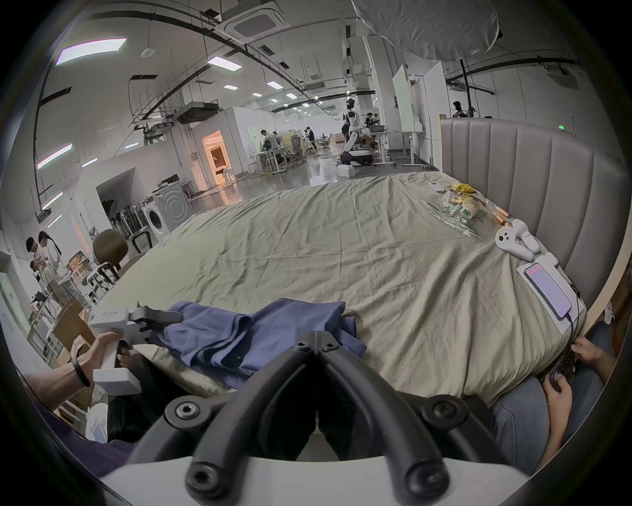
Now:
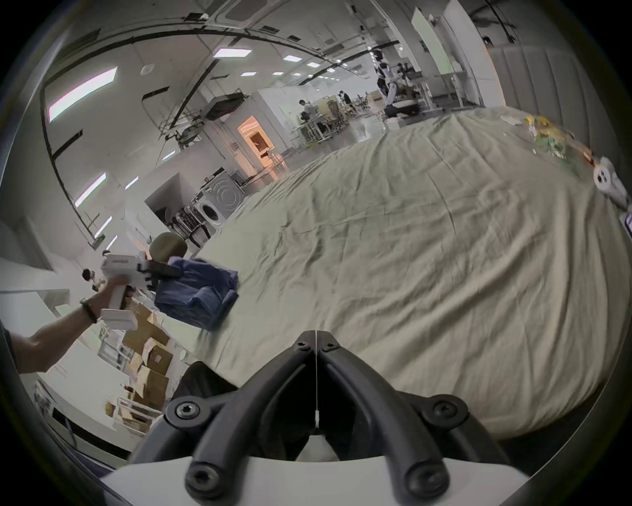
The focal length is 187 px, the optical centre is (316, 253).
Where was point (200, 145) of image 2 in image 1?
[163, 145]
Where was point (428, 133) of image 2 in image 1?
[357, 192]
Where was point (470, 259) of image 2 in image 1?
[344, 296]
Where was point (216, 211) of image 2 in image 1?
[161, 220]
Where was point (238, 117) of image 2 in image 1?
[206, 128]
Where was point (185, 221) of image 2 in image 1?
[128, 221]
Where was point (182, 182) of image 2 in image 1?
[135, 178]
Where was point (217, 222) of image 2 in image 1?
[159, 231]
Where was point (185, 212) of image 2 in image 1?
[130, 211]
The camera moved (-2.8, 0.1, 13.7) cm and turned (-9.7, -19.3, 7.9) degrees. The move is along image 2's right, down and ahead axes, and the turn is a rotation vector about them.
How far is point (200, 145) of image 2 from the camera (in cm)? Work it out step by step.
Match in image 1: (163, 145)
Lens distortion: too large to triangulate
Depth ≈ 596.7 cm
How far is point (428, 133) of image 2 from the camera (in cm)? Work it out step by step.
Match in image 1: (357, 192)
Lens distortion: too large to triangulate
Depth ≈ 55.1 cm
